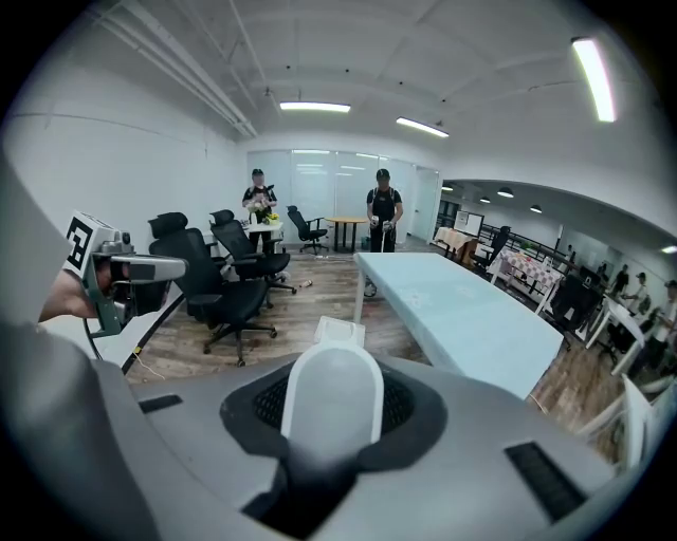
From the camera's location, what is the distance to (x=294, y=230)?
3.875m

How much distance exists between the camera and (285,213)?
12.011 ft

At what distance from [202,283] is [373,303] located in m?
1.724

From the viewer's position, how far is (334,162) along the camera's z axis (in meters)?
3.329

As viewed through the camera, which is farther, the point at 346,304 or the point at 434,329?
the point at 346,304

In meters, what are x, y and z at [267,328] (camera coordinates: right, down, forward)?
(-0.611, 0.486, 1.308)

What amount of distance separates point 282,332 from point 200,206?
239.6 centimetres

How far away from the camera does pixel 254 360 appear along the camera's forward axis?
1.094 meters

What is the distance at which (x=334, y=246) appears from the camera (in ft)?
11.975

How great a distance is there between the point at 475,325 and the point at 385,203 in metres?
1.949

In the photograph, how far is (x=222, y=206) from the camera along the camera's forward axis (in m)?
2.656

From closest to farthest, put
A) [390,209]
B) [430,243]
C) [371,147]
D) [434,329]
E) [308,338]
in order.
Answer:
1. [434,329]
2. [308,338]
3. [390,209]
4. [371,147]
5. [430,243]

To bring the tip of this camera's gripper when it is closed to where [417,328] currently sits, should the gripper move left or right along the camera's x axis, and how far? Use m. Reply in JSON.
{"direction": "right", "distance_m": 0.317}

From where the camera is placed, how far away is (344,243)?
152.45 inches

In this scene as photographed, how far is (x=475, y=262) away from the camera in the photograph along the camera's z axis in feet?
9.256

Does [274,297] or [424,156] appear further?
[424,156]

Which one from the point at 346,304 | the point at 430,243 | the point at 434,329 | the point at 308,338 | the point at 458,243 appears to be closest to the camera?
the point at 434,329

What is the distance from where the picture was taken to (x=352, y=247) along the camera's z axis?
360.7 centimetres

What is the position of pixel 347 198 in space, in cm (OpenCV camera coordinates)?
(27.9, -187.9, 375.7)

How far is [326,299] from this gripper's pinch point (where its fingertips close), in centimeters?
181.5

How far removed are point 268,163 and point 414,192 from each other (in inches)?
150.62

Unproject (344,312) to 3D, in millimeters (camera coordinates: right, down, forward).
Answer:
(87, 425, 1706)

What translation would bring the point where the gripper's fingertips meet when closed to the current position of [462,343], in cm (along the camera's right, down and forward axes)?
(43.5, 18.7, 32.5)

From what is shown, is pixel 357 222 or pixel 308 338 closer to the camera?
pixel 308 338

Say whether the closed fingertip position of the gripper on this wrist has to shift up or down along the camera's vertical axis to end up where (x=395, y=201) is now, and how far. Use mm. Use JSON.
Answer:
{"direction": "up", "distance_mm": 1050}

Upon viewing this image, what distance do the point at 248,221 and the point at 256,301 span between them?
164.3 cm

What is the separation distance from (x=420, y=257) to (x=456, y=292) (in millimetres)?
541
